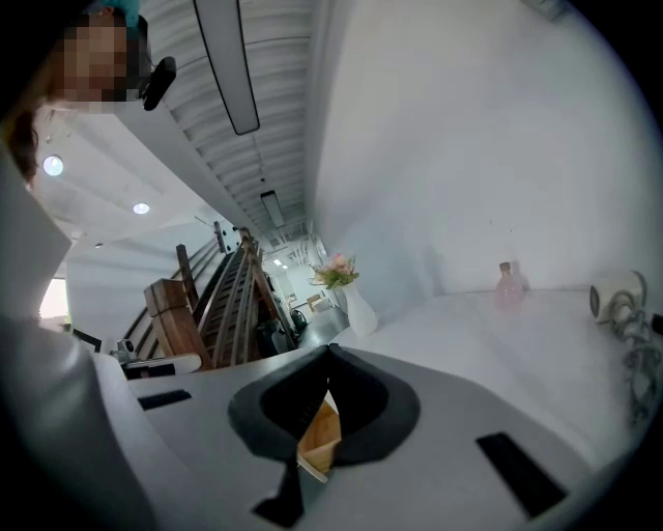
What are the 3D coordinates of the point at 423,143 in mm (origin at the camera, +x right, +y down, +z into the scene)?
(332, -442, 417)

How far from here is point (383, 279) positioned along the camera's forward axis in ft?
3.75

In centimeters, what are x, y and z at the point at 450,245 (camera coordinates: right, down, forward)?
(45.9, -8.9, 50.6)

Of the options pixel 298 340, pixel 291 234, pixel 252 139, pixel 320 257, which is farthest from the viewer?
pixel 291 234

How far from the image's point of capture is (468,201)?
1.216 ft

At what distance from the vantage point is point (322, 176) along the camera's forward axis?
4.800ft

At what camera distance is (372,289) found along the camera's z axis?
1.43 meters

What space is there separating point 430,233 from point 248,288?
6.372 feet

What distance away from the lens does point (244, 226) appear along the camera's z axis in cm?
258.2

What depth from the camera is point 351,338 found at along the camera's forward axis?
0.56 metres

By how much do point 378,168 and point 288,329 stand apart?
107.82 inches

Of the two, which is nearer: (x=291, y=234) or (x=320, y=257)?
(x=320, y=257)

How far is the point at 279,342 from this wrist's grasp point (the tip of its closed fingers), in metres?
2.12

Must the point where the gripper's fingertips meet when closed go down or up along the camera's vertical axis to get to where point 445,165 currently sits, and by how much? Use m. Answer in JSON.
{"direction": "up", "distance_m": 0.390}

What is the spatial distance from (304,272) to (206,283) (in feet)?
9.80

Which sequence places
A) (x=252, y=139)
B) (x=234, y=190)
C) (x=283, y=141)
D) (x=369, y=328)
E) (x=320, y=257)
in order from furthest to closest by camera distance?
(x=320, y=257) > (x=234, y=190) > (x=283, y=141) > (x=252, y=139) > (x=369, y=328)

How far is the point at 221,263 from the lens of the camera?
361.1cm

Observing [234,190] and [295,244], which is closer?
[234,190]

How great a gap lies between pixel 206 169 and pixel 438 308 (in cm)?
216.3

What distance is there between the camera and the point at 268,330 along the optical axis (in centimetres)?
184.1

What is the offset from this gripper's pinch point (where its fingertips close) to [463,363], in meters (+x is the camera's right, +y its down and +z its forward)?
(0.273, 0.136, 0.118)

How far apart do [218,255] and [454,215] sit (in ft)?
16.49

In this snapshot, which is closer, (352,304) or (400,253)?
(352,304)

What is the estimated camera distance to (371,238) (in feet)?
3.54

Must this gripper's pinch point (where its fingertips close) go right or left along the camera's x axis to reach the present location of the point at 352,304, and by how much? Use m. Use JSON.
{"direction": "right", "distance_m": 0.091}

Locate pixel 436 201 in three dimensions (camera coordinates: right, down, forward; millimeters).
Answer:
(398, -248, 488)

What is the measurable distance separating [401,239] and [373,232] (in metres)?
0.28
